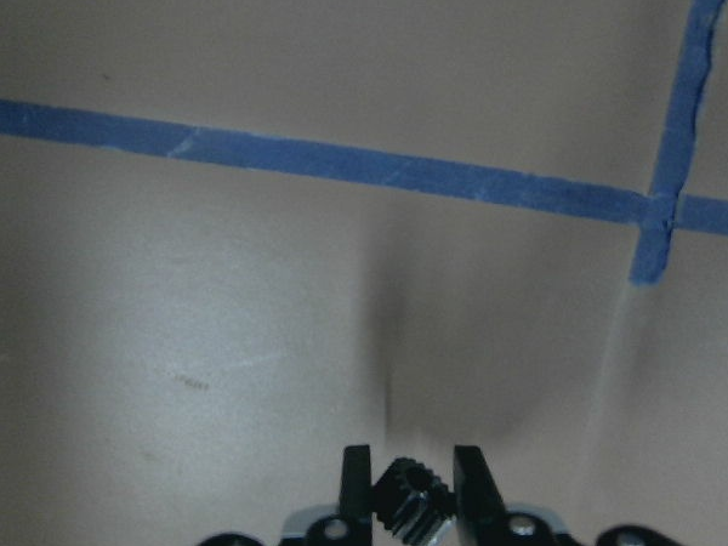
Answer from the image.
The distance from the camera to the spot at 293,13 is 6 inches.
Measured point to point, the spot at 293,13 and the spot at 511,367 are 5 inches apart.
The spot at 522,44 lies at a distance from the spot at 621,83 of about 1 inch.
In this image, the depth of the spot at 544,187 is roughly 6 inches.
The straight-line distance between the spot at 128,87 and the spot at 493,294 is 5 inches.
